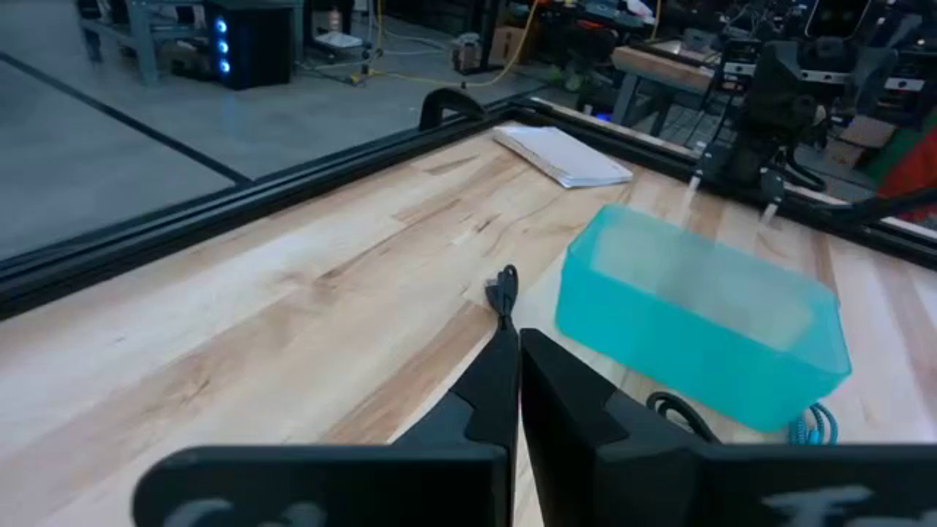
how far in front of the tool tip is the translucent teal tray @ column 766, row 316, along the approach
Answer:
About 25.9 cm.
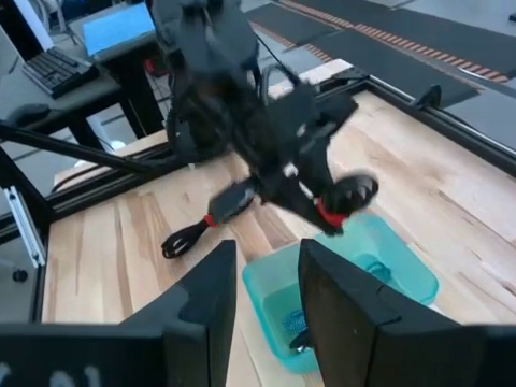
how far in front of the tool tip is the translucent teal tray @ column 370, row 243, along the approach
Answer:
About 31.4 cm.
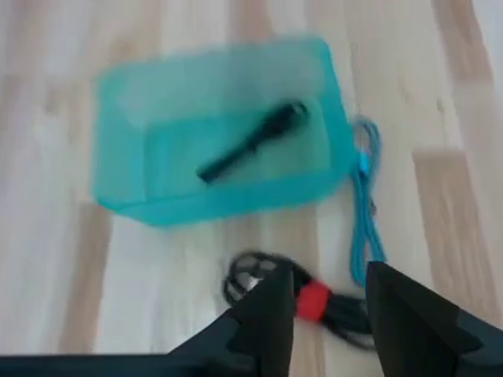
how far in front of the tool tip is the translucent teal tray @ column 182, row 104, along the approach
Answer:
About 27.8 cm.
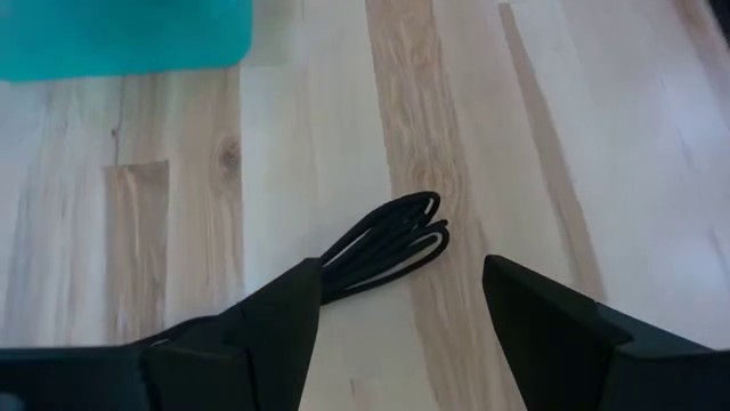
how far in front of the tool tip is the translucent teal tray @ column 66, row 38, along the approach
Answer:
About 12.6 cm.
